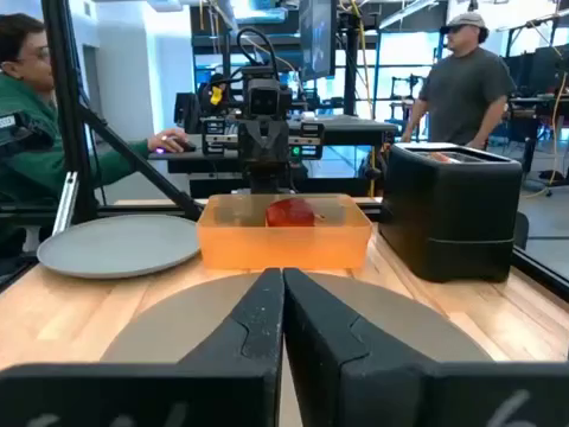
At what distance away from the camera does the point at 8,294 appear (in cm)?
46.9

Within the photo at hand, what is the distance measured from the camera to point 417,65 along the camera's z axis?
4.942 metres

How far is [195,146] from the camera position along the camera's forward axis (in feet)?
3.905

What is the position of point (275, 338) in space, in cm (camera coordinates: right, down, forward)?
(-0.2, 2.1, 6.5)

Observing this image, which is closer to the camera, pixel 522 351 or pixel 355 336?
pixel 355 336

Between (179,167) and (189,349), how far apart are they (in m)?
0.898

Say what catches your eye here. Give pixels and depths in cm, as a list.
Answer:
- red apple (289, 214): 61.7 cm

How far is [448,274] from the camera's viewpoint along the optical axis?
53.6cm

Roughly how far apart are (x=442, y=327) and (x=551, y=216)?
360.0 cm

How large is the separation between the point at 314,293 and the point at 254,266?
488mm

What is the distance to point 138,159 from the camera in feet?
2.283

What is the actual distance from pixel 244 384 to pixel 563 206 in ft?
14.425

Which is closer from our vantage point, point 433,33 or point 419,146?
point 419,146

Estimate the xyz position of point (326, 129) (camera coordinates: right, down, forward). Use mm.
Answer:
(124, -254, 1184)

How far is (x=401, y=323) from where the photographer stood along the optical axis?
1.453 ft

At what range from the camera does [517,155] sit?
4562 mm

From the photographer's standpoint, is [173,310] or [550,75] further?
[550,75]

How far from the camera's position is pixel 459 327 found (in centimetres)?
43.5
